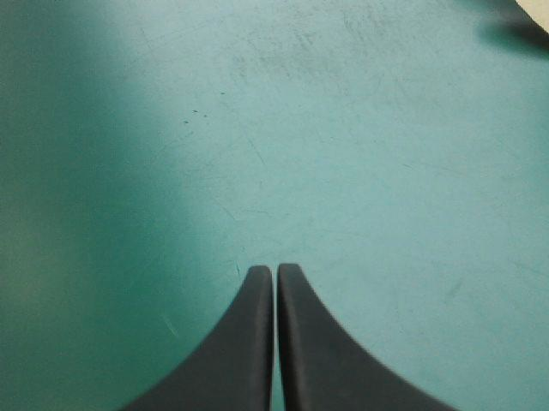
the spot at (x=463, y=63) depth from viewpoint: 37 cm
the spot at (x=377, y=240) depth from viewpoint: 29 cm
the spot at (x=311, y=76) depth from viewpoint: 37 cm
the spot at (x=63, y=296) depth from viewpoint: 28 cm
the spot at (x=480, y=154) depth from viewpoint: 32 cm
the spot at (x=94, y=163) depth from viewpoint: 33 cm
